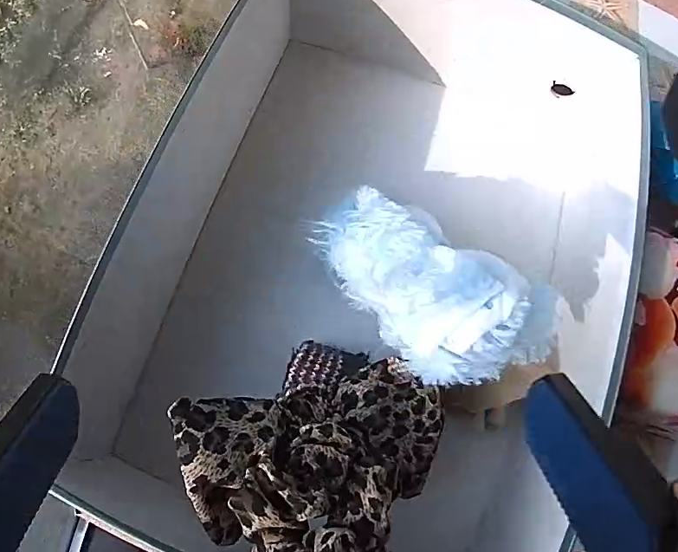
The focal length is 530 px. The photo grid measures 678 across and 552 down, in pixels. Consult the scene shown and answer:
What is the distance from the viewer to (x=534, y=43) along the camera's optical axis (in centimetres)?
26.4

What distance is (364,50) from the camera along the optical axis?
31.7 centimetres

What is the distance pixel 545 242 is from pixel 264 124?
0.602 feet

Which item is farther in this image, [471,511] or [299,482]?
[471,511]

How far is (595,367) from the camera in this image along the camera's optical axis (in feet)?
0.68

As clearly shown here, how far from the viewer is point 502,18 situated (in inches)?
10.12

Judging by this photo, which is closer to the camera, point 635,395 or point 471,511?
point 635,395

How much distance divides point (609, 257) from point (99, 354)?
229 millimetres

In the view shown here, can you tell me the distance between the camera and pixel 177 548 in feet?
0.54

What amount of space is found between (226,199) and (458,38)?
166 millimetres

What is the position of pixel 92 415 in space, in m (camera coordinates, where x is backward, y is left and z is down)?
(-0.214, 0.108, 0.064)

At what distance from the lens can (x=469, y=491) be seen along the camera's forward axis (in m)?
0.26

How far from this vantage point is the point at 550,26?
248mm

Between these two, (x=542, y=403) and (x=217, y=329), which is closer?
(x=542, y=403)

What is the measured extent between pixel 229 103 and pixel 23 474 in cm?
21.6

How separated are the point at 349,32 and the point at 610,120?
0.544 feet

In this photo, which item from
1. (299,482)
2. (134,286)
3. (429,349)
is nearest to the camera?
(299,482)

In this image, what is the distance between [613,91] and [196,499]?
286 mm

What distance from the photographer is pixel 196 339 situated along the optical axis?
27.6cm

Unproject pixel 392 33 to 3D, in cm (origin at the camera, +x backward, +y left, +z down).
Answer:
(-29.7, -3.4, -14.5)

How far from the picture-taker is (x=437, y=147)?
0.31m

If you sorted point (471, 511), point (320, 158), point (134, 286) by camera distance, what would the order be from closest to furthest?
point (134, 286)
point (471, 511)
point (320, 158)

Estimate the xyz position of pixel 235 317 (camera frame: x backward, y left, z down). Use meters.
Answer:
(-0.281, 0.055, 0.023)
